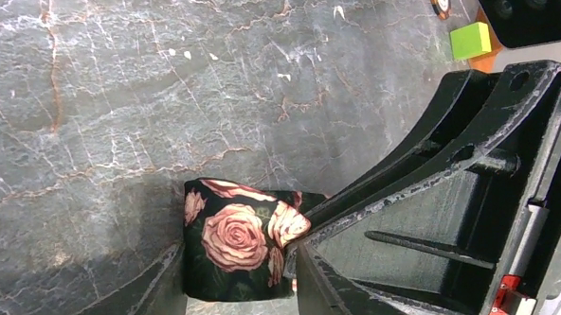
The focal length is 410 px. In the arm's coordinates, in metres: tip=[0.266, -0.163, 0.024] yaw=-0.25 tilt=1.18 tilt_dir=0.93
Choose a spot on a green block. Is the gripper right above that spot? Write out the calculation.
Green block: at (471, 36)
Going straight down, the gripper lands at: (211, 255)
Offset right in the picture ≈ 0.265 m
Offset up in the picture ≈ 0.188 m
Picture right, in the arm's axes = (cos(yaw), sin(yaw)) = (cos(-0.25), sin(-0.25)) = (0.969, -0.247)
Picture up, in the arm's axes = (-sin(yaw), cos(yaw)) = (0.247, 0.969)
Move = offset right · picture right + offset up · picture up = 0.265 · (0.969, -0.247) + 0.188 · (0.247, 0.969) = (0.303, 0.117) m
New position = tip + move = (0.266, -0.163) + (0.303, 0.117) = (0.569, -0.046) m
Length of the move = √(0.303² + 0.117²) = 0.325 m
Lined up (within 0.02 m)? 0.325 ≥ 0.02, so no
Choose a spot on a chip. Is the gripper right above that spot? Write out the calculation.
Chip: at (441, 8)
Going straight down, the gripper lands at: (211, 255)
Offset right in the picture ≈ 0.236 m
Offset up in the picture ≈ 0.209 m
Picture right, in the arm's axes = (cos(yaw), sin(yaw)) = (cos(-0.25), sin(-0.25)) = (0.969, -0.247)
Picture up, in the arm's axes = (-sin(yaw), cos(yaw)) = (0.247, 0.969)
Move = offset right · picture right + offset up · picture up = 0.236 · (0.969, -0.247) + 0.209 · (0.247, 0.969) = (0.280, 0.144) m
New position = tip + move = (0.266, -0.163) + (0.280, 0.144) = (0.546, -0.019) m
Length of the move = √(0.280² + 0.144²) = 0.315 m
Lined up (within 0.02 m)? 0.315 ≥ 0.02, so no
